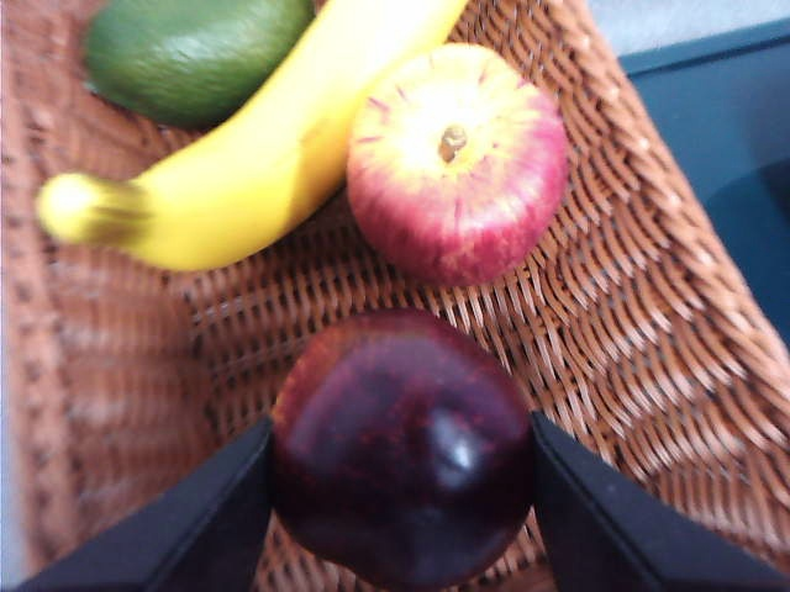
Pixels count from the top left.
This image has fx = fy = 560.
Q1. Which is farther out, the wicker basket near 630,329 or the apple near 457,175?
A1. wicker basket

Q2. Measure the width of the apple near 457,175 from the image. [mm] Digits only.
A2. 65

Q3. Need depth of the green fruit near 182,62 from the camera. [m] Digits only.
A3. 0.190

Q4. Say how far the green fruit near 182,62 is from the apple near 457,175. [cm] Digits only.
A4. 10.6

